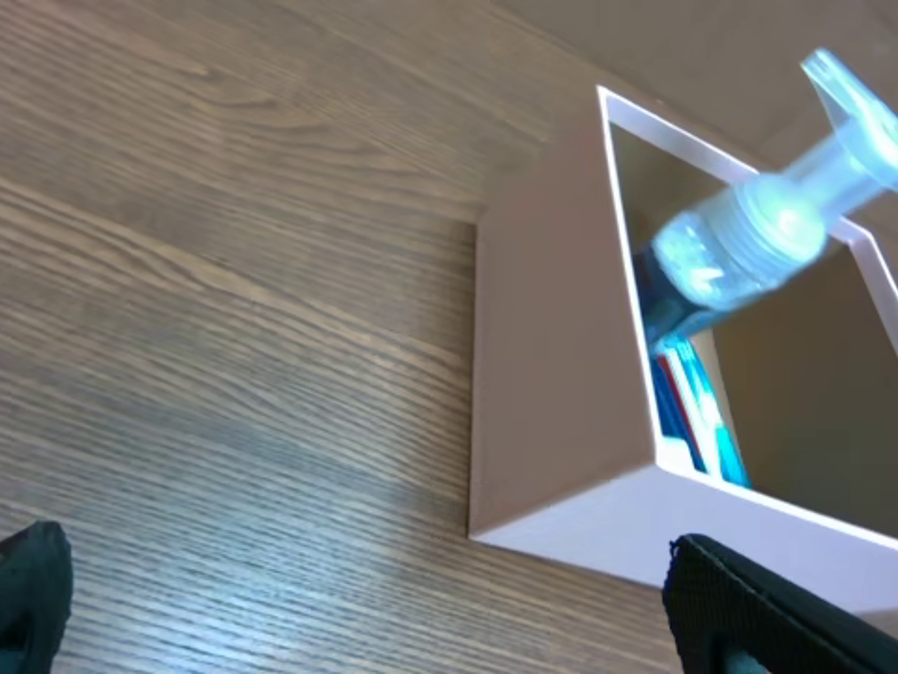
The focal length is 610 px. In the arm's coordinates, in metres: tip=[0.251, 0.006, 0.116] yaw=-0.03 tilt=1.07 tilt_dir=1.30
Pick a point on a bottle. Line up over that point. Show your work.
Bottle: at (730, 249)
Where the gripper would land: (202, 637)
Error right in the picture ~ 0.159 m
Error up in the picture ~ 0.133 m
Picture right, in the arm's axes = (cos(yaw), sin(yaw)) = (cos(-0.03), sin(-0.03)) = (1.000, -0.030)
Picture up, in the arm's axes = (-sin(yaw), cos(yaw)) = (0.030, 1.000)
Move = error right * picture right + error up * picture up = 0.159 * (1.000, -0.030) + 0.133 * (0.030, 1.000) = (0.163, 0.128) m
Goal = tip + move = (0.251, 0.006) + (0.163, 0.128) = (0.414, 0.134) m
Distance to move = sqrt(0.163**2 + 0.128**2) = 0.207 m
Lined up before moving (within 0.02 m)? 0.207 >= 0.02, so no
